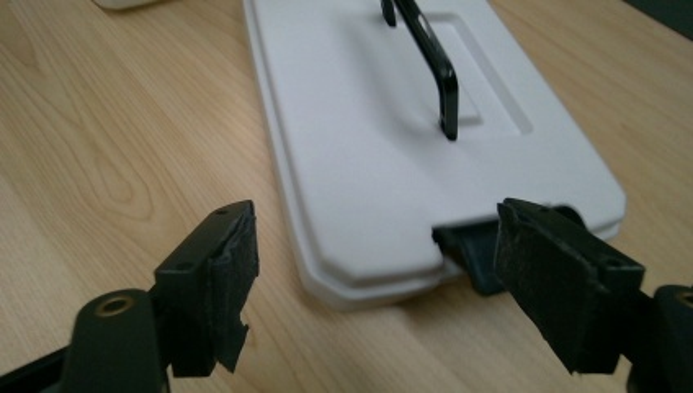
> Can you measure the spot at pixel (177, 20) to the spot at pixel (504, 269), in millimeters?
around 251 millimeters
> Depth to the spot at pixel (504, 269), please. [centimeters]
around 9.6 centimeters
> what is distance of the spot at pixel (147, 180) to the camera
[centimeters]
around 17.6 centimeters
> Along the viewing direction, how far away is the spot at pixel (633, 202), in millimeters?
around 231 millimeters
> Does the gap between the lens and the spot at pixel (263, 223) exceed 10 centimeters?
yes
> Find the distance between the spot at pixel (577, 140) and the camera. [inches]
around 8.1 inches
